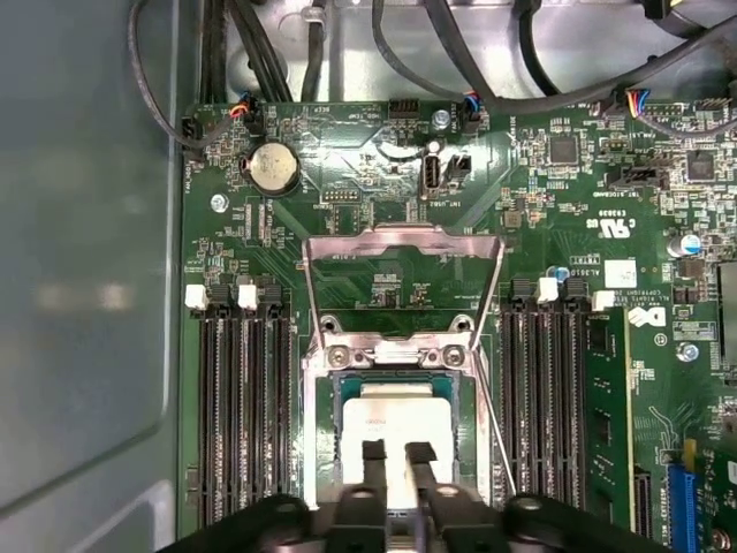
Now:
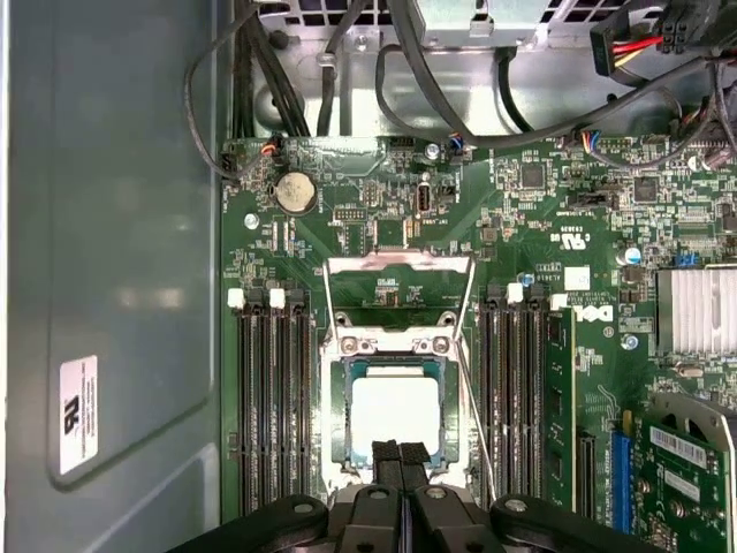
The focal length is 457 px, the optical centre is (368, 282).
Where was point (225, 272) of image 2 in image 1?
[186, 266]
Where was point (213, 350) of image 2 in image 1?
[168, 363]
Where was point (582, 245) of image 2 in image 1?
[625, 233]
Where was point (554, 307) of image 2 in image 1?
[598, 307]
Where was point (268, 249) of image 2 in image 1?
[240, 237]
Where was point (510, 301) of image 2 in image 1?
[542, 299]
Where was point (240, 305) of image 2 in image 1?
[201, 306]
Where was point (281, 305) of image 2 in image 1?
[253, 306]
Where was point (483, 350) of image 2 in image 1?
[506, 363]
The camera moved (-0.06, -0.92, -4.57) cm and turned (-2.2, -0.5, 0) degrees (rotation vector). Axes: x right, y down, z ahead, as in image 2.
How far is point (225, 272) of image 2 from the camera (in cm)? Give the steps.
In image 1: (186, 266)
Lens distortion: small
Corrected for the turn = (186, 266) rotated by (2.2, 0.5, 0) degrees = (190, 248)
Shift in x = 190 - 225 = -35 px
Pixels from centre = 190 - 368 = -178 px
Depth = (focal length * move right - pixels from centre * move ahead) / shift = (457 * (-0.06) - (-178) * (-4.57)) / (-35) = (-27.42 - 813.46) / (-35) = -840.88 / (-35) = 24.0 cm
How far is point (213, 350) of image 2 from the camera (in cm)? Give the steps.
In image 1: (168, 363)
Lens distortion: small
Corrected for the turn = (168, 363) rotated by (2.2, 0.5, 0) degrees = (174, 345)
Shift in x = 174 - 213 = -39 px
Pixels from centre = 174 - 368 = -194 px
Depth = (focal length * move right - pixels from centre * move ahead) / shift = (457 * (-0.06) - (-194) * (-4.57)) / (-39) = (-27.42 - 886.58) / (-39) = -914 / (-39) = 23.4 cm
